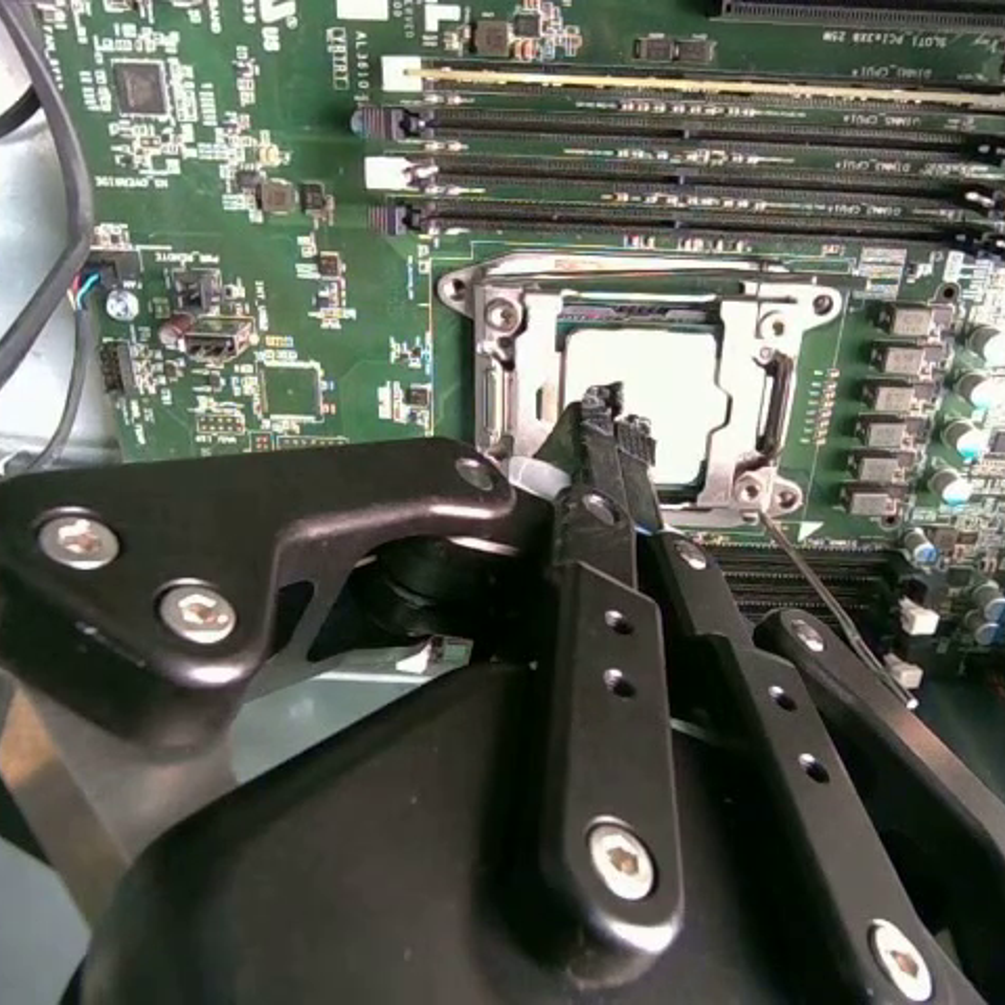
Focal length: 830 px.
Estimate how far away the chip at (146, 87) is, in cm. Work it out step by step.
Real size ≈ 1.2 cm
Edge pixels: (114, 87), (166, 87)
Size in the image = 166 - 114 = 52 px
Depth = focal length · real size / size in the image = 830 · 1.2 / 52 = 19.2 cm
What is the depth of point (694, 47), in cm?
18.5
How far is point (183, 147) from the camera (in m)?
0.197
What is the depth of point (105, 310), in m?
0.216
